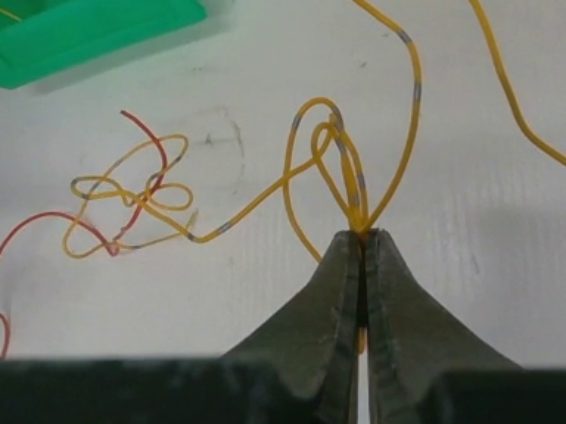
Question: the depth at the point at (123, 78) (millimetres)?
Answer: About 341 mm.

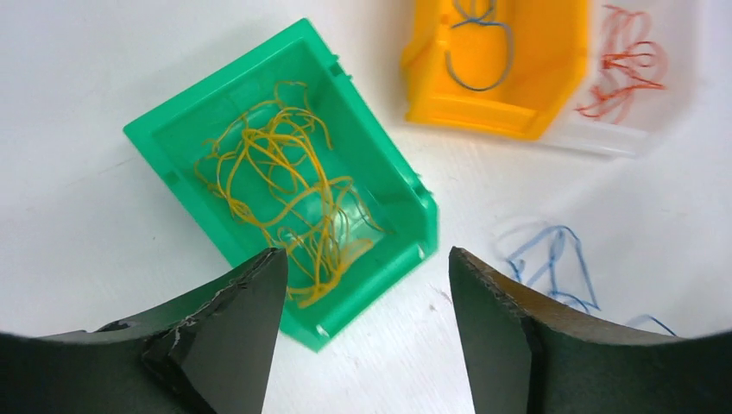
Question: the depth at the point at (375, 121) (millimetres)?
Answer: About 235 mm.

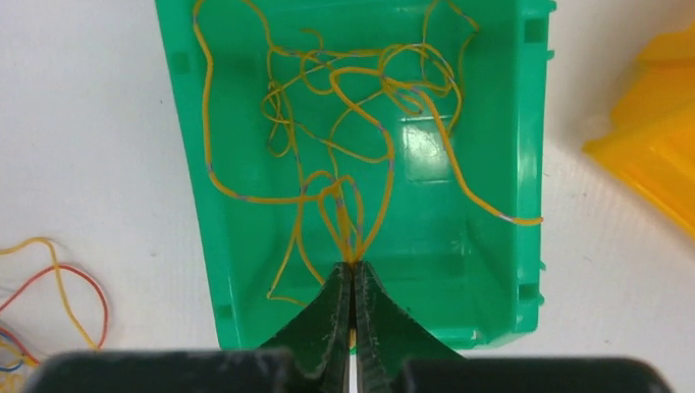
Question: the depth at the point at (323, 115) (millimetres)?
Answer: About 218 mm.

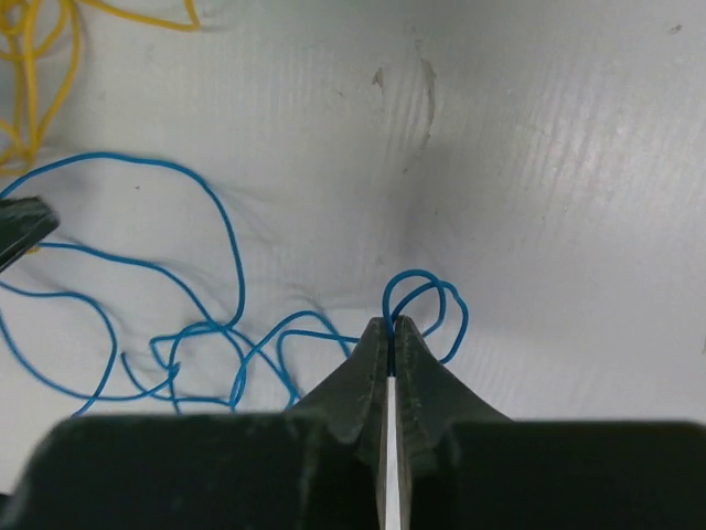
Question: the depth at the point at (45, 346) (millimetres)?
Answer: About 221 mm.

